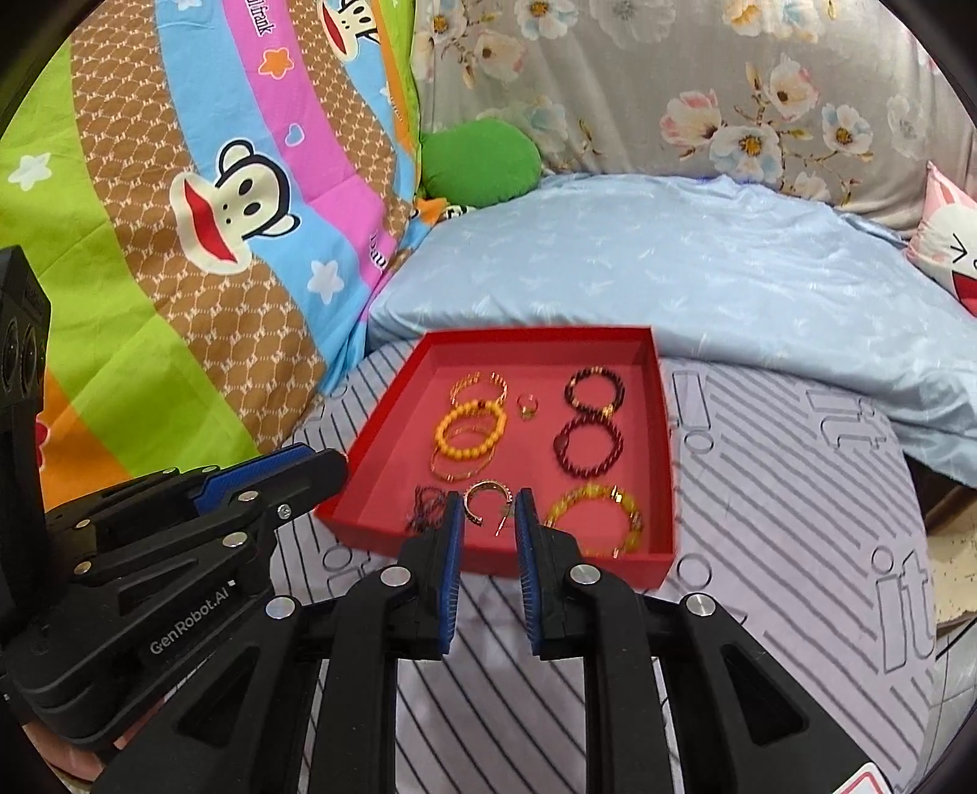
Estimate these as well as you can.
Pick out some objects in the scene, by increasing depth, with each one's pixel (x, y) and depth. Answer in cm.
- gold bangle: [592, 490]; 26.9 cm
- dark red bead bracelet: [560, 444]; 30.9 cm
- red tray: [390, 457]; 34.2 cm
- gold bangle: [473, 407]; 35.5 cm
- gold ring: [527, 404]; 36.1 cm
- green pillow: [486, 162]; 83.7 cm

